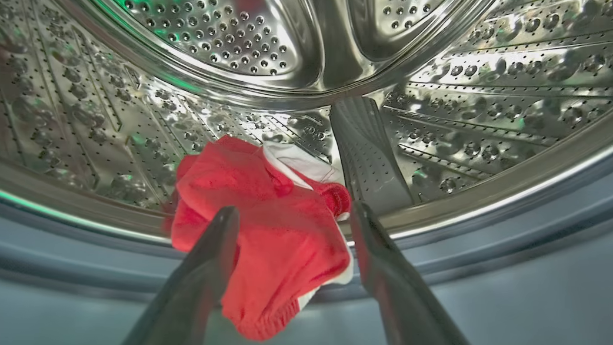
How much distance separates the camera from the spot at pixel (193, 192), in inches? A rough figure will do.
6 inches.
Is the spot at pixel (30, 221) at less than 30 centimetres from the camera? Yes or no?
Yes.
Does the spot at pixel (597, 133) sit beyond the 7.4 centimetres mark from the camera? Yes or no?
Yes.
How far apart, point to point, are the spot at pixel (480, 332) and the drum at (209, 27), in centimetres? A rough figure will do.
38 centimetres.
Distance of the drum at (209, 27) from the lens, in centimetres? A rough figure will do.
34 centimetres.
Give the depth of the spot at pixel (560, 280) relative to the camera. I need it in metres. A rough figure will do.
0.12 metres.
